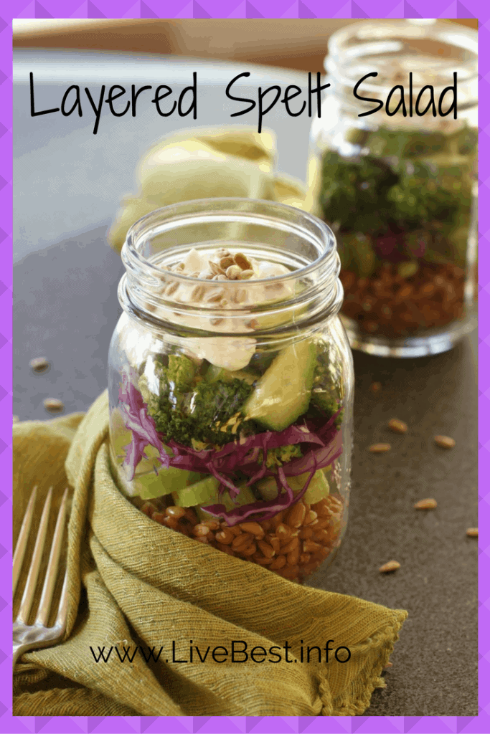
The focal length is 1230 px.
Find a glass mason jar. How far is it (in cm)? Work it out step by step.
Location: (235, 380)
Edge pixels: (211, 199), (258, 563)
Size in the image = √((258 - 211)² + (563 - 199)²) = 367 px
True size ≈ 12.4 cm
Distance = focal length · true size / size in the image = 1230 · 12.4 / 367 = 41.6 cm
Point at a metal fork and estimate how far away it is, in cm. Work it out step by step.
Location: (44, 604)
Edge pixels: (34, 648), (51, 488)
Size in the image = √((51 - 34)² + (648 - 488)²) = 161 px
True size ≈ 5.7 cm
Distance = focal length · true size / size in the image = 1230 · 5.7 / 161 = 43.5 cm
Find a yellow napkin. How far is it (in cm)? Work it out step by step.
Location: (178, 609)
Edge pixels: (16, 518), (360, 712)
Size in the image = √((360 - 16)² + (712 - 518)²) = 395 px
True size ≈ 13.5 cm
Distance = focal length · true size / size in the image = 1230 · 13.5 / 395 = 42.0 cm
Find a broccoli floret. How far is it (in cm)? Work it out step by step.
Location: (194, 403)
Edge pixels: (139, 381), (253, 431)
Size in the image = √((253 - 139)² + (431 - 381)²) = 124 px
True size ≈ 4.1 cm
Distance = focal length · true size / size in the image = 1230 · 4.1 / 124 = 40.7 cm
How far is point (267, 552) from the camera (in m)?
0.424
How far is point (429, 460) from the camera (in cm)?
53.0
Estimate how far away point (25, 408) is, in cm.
54.8
